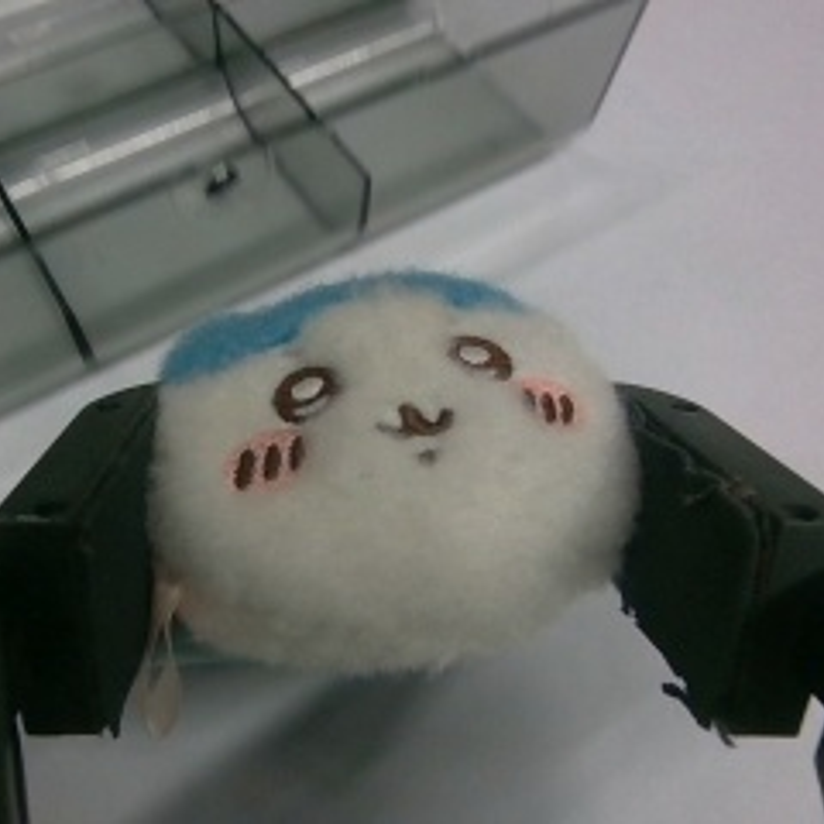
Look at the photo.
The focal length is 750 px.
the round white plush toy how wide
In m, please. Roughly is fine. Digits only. 0.05
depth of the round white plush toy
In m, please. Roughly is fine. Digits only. 0.07
